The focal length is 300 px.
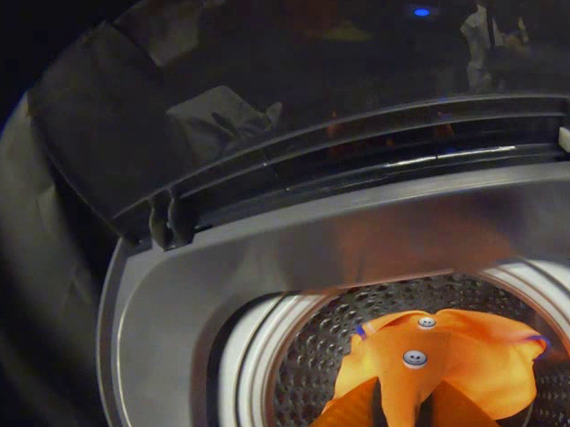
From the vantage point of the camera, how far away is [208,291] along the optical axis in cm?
16.6

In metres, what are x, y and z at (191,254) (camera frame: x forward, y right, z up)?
(0.157, -0.052, -0.022)

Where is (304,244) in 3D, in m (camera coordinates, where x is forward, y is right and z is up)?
(0.130, 0.009, -0.015)

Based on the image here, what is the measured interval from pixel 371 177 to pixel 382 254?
0.126ft

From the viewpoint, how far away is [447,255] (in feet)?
0.36

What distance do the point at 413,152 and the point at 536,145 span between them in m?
0.06

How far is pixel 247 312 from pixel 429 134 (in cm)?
15.2

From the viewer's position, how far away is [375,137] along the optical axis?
4.62 inches

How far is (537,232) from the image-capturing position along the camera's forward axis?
0.09 m

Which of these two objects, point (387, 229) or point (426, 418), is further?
point (387, 229)

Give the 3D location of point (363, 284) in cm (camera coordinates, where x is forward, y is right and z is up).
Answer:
(13.6, 3.7, -4.0)

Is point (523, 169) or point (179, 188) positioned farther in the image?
point (179, 188)

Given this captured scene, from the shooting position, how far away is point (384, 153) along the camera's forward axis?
12.1 centimetres

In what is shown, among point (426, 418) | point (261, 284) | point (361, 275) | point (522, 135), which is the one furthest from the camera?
point (261, 284)

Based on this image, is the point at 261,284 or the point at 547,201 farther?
the point at 261,284

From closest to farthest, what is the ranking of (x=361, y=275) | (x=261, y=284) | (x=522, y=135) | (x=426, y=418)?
(x=426, y=418) → (x=522, y=135) → (x=361, y=275) → (x=261, y=284)

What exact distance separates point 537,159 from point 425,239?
63 millimetres

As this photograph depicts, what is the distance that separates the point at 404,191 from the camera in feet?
0.35

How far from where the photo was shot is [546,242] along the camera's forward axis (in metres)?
0.09

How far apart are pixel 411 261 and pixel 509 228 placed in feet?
0.15

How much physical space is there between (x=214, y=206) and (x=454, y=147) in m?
0.12

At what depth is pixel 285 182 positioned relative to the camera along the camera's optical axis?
144 millimetres

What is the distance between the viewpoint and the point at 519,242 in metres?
0.09
